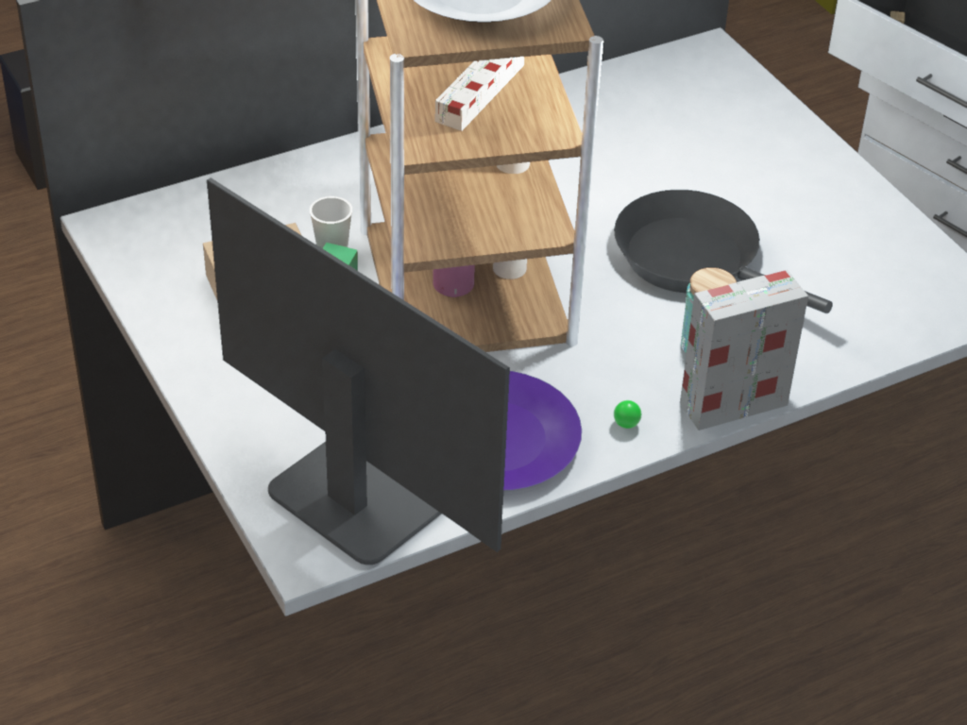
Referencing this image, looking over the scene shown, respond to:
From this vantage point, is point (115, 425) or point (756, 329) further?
point (115, 425)

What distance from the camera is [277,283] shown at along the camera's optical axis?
2.586 meters

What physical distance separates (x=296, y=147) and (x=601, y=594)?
1029 mm

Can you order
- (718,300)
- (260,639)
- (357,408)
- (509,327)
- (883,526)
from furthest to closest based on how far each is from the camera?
(883,526), (260,639), (509,327), (718,300), (357,408)

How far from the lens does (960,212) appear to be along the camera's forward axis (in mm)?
4125

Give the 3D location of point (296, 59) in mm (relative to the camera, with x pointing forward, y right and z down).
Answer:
(3224, -316, -513)

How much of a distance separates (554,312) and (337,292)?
0.615 meters

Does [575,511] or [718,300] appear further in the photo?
[575,511]

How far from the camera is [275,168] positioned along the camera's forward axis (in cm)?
330.7

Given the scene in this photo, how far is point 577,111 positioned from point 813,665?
43.58 inches

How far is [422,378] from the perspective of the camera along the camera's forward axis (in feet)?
8.056

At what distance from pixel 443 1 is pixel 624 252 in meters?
0.628

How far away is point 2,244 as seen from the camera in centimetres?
434.3

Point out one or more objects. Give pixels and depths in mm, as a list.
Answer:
- pan (689, 239): 3191 mm
- ball (627, 413): 2836 mm

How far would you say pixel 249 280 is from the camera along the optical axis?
263.3cm

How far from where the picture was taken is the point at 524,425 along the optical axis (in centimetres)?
285.9

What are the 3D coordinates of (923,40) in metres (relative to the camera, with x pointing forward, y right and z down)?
(3.719, 0.856, -0.628)

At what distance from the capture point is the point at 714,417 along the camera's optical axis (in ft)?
9.383
